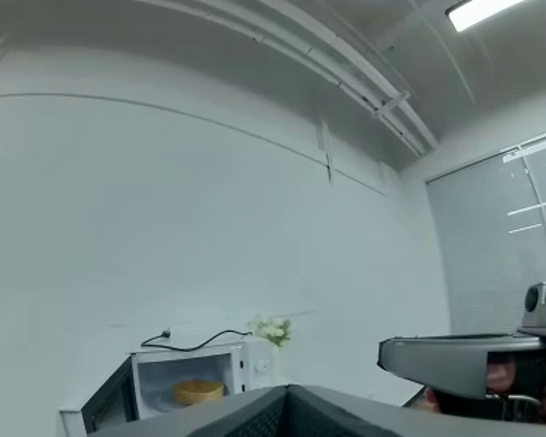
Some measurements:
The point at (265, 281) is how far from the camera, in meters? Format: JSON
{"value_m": 1.11}
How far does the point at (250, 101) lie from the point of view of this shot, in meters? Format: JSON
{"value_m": 1.63}
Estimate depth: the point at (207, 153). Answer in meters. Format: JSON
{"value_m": 1.25}
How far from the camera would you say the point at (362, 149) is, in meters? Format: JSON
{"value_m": 2.30}
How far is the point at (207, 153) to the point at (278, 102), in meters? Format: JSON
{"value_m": 0.92}
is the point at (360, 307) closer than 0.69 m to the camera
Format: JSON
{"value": false}
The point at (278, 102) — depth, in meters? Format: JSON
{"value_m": 1.81}
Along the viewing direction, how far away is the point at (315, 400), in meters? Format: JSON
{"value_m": 0.07}
